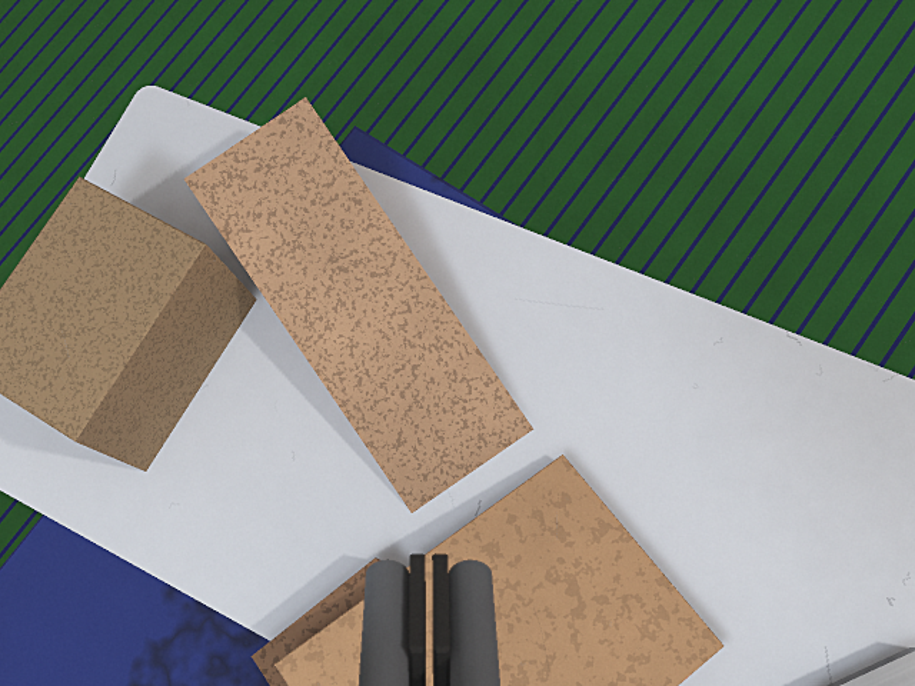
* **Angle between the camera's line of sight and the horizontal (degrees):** 71°
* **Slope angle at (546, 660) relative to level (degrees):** 15°
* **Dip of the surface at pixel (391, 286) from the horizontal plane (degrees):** 19°
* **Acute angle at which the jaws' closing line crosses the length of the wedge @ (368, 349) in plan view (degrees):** 57°
